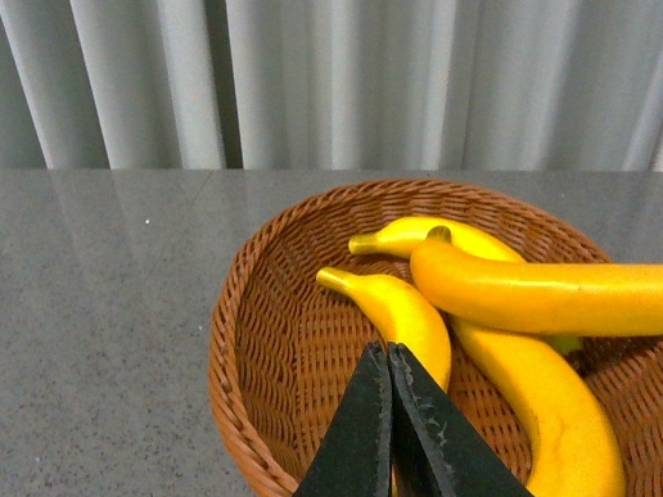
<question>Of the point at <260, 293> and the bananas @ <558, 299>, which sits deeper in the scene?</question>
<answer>The point at <260, 293></answer>
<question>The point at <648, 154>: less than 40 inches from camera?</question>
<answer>Yes</answer>
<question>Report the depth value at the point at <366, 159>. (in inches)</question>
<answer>About 26.2 inches</answer>
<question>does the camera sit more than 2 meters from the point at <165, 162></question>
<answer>No</answer>
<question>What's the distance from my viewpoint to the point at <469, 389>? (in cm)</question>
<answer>About 32.6 centimeters</answer>
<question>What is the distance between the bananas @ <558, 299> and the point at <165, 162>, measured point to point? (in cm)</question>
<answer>About 56.2 centimeters</answer>
